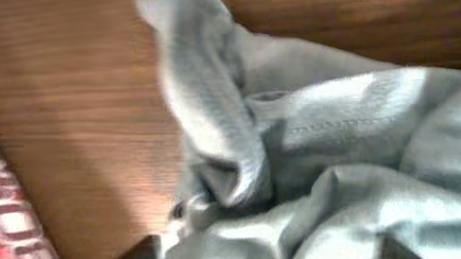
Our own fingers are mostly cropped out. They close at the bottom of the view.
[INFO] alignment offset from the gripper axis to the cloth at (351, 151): right 0.03 m; up 0.01 m
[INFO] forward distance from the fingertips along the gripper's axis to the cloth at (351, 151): 0.03 m
